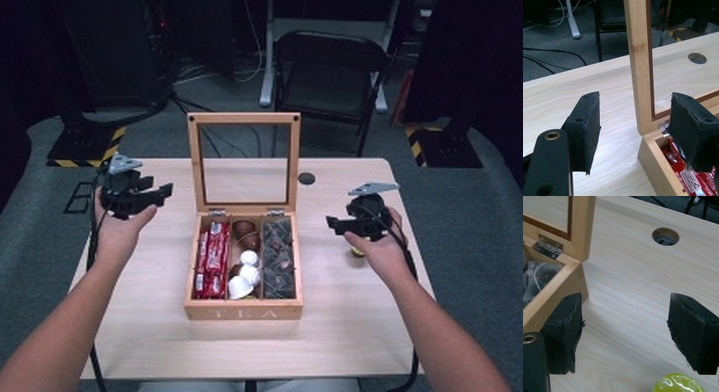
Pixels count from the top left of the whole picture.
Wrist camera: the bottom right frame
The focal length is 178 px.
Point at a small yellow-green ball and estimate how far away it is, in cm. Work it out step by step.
Pixel: (677, 382)
Edges: (656, 382), (698, 382)
Size in pixels = 698 - 656 = 42 px
Physical size ≈ 4.0 cm
Depth = focal length · physical size / size in pixels = 178 · 4.0 / 42 = 17.0 cm
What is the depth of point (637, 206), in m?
0.378
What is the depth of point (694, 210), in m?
1.404
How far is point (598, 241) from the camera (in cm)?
32.2
